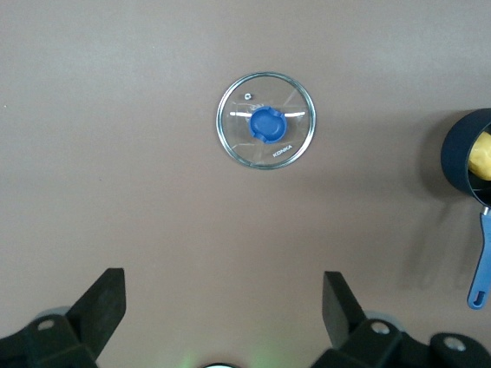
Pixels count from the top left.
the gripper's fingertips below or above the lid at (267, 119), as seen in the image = below
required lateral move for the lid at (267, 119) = right
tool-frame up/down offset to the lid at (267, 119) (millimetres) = up by 100
